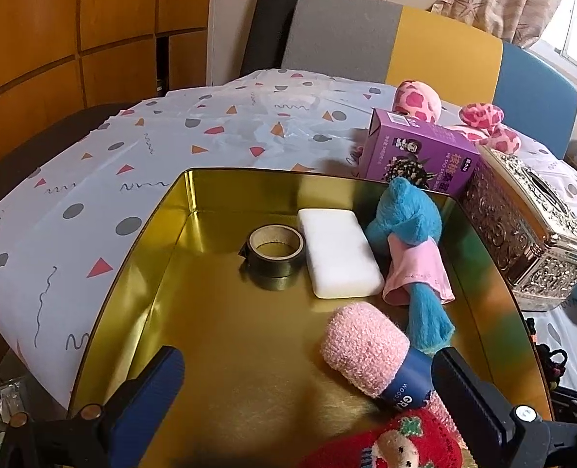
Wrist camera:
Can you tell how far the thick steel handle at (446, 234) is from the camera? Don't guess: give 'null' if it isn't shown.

null

